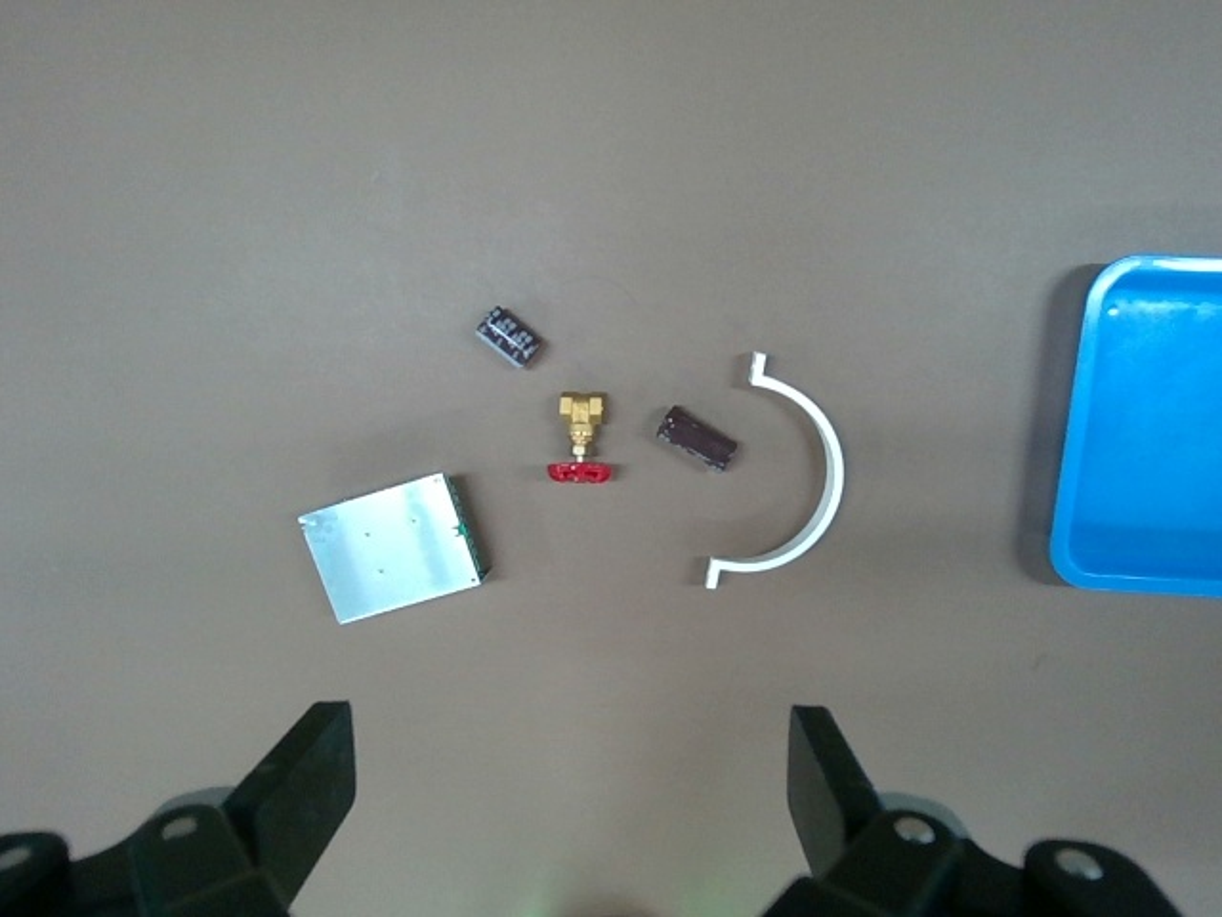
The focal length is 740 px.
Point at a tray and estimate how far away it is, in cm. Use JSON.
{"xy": [1138, 495], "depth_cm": 60.9}
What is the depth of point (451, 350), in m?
0.621
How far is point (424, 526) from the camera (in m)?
0.607
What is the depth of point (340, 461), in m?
0.641
